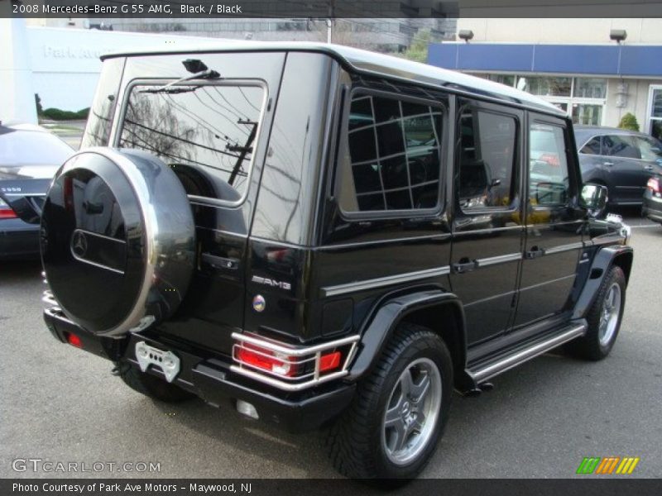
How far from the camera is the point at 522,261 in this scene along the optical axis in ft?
13.8

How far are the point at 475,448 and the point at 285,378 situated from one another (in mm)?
1591

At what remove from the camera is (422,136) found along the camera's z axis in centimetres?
331

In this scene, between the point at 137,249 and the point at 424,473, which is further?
the point at 424,473

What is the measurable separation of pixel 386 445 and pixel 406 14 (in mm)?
35054

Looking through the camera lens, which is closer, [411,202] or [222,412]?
[411,202]

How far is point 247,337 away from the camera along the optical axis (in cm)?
280

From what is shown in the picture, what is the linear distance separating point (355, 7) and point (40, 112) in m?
18.0

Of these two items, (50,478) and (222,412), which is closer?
(50,478)

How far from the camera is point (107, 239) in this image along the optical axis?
2838mm

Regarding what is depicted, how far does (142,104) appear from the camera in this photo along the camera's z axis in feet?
11.2

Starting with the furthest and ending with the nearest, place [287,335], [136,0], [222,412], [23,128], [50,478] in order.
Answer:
1. [136,0]
2. [23,128]
3. [222,412]
4. [50,478]
5. [287,335]

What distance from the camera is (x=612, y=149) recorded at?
1286cm

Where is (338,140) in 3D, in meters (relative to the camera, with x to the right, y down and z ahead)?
(0.03, -0.47, 2.80)

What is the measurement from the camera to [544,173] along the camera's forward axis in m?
4.50

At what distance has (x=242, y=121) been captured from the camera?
2.96 m

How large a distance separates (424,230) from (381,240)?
361 mm

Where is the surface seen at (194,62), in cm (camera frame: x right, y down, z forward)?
(-66, -91, 314)

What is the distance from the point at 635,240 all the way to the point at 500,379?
23.4 ft

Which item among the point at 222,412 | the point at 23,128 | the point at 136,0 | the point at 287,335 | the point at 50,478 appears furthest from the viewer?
the point at 136,0

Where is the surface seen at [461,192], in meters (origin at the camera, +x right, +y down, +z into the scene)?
(0.73, -0.31, 3.61)

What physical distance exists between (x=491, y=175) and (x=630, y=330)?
3.24 m

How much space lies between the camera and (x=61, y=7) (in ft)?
121
